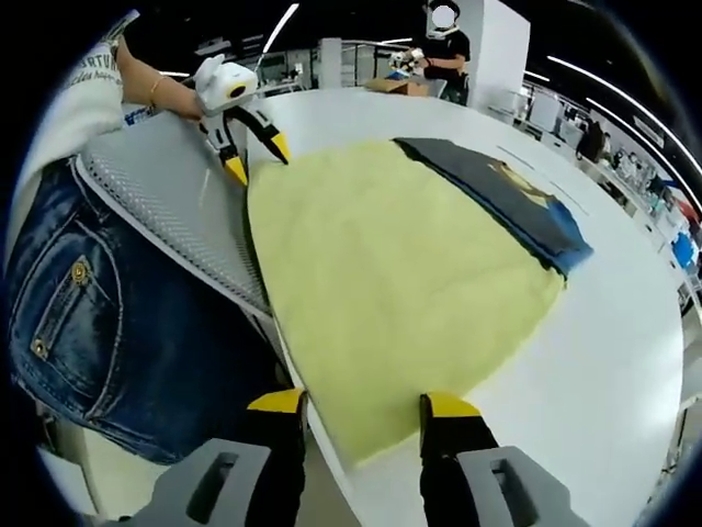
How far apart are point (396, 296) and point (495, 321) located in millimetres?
73

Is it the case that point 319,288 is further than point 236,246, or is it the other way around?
point 236,246

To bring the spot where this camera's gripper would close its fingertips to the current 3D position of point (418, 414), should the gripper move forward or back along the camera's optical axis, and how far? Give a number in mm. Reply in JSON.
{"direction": "back", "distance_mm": 21}

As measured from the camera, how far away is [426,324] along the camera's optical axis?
0.460 ft

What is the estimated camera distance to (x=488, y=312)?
145 mm

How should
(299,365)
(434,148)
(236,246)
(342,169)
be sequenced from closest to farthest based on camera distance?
(299,365), (236,246), (342,169), (434,148)

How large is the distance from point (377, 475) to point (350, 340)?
7.9 cm

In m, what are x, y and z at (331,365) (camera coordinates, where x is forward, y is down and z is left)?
(0.124, 0.045, 0.016)

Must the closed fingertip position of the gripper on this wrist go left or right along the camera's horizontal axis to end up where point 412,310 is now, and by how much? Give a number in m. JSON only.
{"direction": "right", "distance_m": 0.022}

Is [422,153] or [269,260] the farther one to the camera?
[422,153]

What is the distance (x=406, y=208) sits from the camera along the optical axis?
0.708 ft

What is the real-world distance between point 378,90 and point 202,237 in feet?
4.741

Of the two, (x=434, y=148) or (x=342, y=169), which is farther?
(x=434, y=148)

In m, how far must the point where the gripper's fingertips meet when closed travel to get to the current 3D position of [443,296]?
0.070

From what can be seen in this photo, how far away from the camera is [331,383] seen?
117mm

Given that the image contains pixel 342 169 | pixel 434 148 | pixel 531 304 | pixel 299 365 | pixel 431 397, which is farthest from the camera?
pixel 434 148

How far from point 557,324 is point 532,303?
0.031 m

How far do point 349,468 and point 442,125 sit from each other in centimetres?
68.6

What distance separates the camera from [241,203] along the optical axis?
248 millimetres

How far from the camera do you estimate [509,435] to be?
0.094 meters

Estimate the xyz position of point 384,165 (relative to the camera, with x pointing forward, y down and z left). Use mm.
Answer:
(276, -158, -31)

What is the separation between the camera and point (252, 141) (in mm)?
391

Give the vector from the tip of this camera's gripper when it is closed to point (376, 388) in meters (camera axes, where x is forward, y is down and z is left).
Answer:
(-0.011, 0.000, 0.003)

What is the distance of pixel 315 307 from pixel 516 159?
0.534 metres

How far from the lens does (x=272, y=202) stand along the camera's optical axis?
0.222 metres

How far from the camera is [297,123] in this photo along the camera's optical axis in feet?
1.481

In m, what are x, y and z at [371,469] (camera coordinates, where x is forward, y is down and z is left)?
(0.089, 0.091, -0.005)
